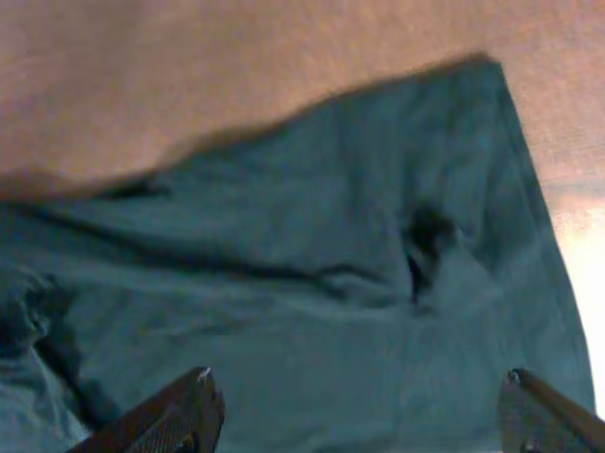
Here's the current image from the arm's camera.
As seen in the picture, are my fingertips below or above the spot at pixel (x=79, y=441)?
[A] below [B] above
B
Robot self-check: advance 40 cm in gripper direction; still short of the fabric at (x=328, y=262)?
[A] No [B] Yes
A
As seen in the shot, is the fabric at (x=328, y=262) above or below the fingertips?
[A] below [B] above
B
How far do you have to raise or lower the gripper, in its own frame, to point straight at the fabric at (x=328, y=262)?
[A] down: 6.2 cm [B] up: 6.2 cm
A
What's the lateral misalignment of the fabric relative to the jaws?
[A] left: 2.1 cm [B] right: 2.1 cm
A
